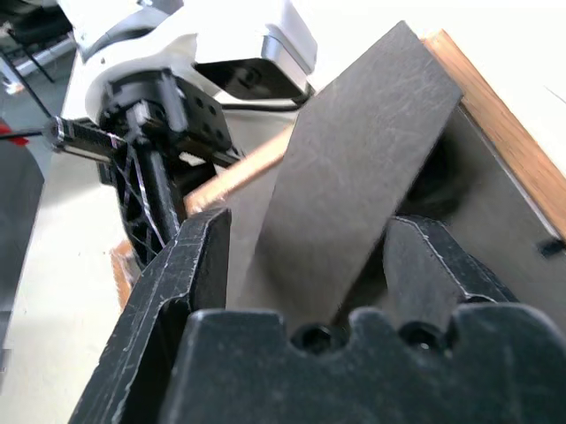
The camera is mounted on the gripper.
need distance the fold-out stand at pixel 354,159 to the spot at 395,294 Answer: About 4.1 centimeters.
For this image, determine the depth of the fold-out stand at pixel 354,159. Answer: About 10.3 centimeters.
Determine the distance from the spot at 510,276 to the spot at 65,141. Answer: About 15.1 centimeters.
